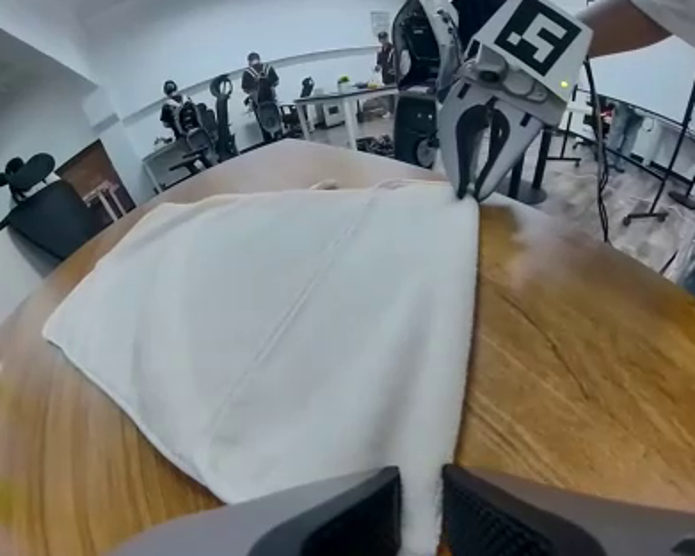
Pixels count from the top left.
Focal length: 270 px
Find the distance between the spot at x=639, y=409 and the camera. Somewhere near 7.4 cm.
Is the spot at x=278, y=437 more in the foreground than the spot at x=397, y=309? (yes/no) yes
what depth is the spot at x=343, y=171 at 41.9 cm or so.
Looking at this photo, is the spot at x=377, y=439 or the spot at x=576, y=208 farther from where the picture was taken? The spot at x=576, y=208 is farther.
